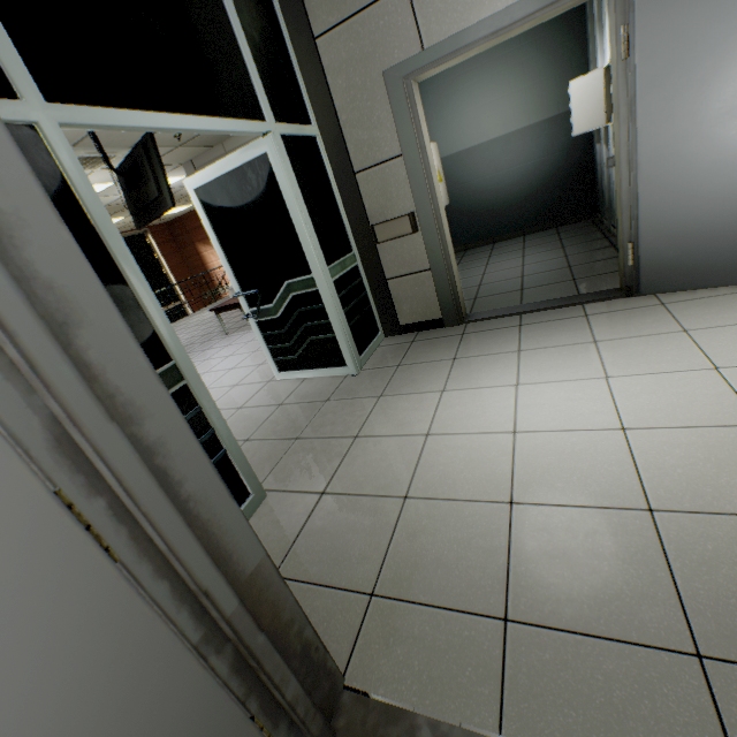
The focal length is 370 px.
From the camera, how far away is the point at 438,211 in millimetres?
3248

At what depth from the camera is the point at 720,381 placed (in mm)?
1886

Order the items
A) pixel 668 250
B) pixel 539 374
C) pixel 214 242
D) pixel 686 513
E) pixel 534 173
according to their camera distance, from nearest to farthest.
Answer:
pixel 686 513
pixel 539 374
pixel 668 250
pixel 214 242
pixel 534 173

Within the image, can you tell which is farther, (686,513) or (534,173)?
(534,173)

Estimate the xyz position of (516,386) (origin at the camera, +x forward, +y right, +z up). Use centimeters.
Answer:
(242, 97, -12)

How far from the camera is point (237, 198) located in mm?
2994

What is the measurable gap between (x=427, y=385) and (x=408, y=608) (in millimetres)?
1655

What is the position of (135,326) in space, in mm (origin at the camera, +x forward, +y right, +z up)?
(1652, -1046, 188)

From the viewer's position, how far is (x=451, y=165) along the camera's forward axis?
630cm

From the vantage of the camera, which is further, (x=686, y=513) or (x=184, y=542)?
(x=686, y=513)

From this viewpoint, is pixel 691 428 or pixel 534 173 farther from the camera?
pixel 534 173

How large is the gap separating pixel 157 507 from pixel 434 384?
2.28 m

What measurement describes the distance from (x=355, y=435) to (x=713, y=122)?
9.84 ft

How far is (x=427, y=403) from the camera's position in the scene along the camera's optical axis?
257cm

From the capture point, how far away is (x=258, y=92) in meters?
2.57

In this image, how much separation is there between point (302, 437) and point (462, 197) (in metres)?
5.59

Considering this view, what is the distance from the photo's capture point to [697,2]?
2100mm

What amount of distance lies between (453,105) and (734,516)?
660cm

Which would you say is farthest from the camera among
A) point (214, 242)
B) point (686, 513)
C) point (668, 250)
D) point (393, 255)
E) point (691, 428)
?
point (393, 255)

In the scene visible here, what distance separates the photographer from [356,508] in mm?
1896

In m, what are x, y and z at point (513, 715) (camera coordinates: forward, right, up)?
(1.02, 0.40, -0.96)

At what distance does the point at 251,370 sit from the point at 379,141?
282cm

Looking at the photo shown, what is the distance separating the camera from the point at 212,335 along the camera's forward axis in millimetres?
7215
